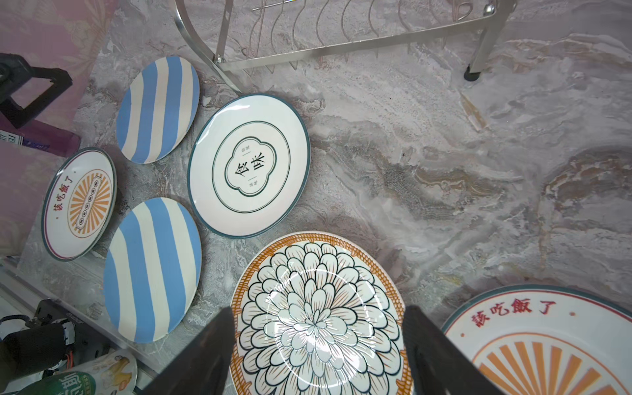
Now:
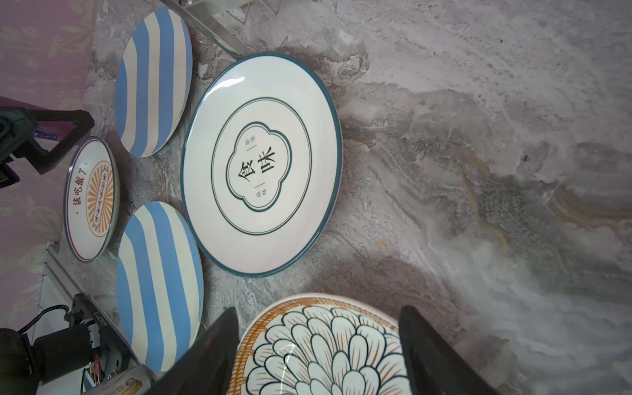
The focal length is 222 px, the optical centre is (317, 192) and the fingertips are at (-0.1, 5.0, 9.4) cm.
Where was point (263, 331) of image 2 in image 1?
[256, 271]
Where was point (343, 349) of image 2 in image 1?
[312, 277]
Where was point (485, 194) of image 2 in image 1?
[386, 173]
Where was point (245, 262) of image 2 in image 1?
[239, 230]
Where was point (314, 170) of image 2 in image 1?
[291, 166]
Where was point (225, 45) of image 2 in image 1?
[232, 86]
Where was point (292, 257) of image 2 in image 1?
[277, 218]
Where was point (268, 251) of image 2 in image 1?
[257, 221]
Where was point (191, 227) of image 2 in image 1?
[193, 213]
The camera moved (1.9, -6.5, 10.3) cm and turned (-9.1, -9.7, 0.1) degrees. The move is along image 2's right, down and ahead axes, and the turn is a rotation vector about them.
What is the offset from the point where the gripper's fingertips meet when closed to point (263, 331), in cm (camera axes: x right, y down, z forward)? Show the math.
Same point in image 1: (256, 271)
Lens distortion: small
Corrected for the turn = (256, 271) rotated by (9.1, 9.7, -0.1) degrees = (297, 231)
Disparity in y = 231 - 331 = -100 px
Pixels from centre = 231 - 192 = 39 px
Depth = (focal length * move down - pixels from centre * move ahead) / disparity = (222 * (-6.5) - 39 * 10.3) / (-100) = (-1443 - 401.7) / (-100) = -1844.7 / (-100) = 18.4 cm
Right of the camera ~ -4.5 cm
Down from the camera ~ 10.8 cm
Offset = (right, down, depth) - fingertips = (-4.5, 10.8, 18.4) - (-0.1, 5.0, 9.4) = (-4.4, 5.8, 9.0) cm
Between the fingers? no
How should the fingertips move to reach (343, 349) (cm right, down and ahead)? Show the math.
Same point in image 1: (312, 277)
Lens distortion: small
Corrected for the turn = (312, 277) rotated by (9.1, 9.7, -0.1) degrees = (349, 239)
Disparity in y = 239 - 349 = -110 px
Pixels from centre = 239 - 192 = 47 px
Depth = (focal length * move down - pixels from centre * move ahead) / disparity = (222 * (-6.5) - 47 * 10.3) / (-110) = (-1443 - 484.1) / (-110) = -1927.1 / (-110) = 17.5 cm
Right of the camera ~ 2.0 cm
Down from the camera ~ 11.6 cm
Offset = (right, down, depth) - fingertips = (2.0, 11.6, 17.5) - (-0.1, 5.0, 9.4) = (2.1, 6.6, 8.1) cm
Between the fingers? no
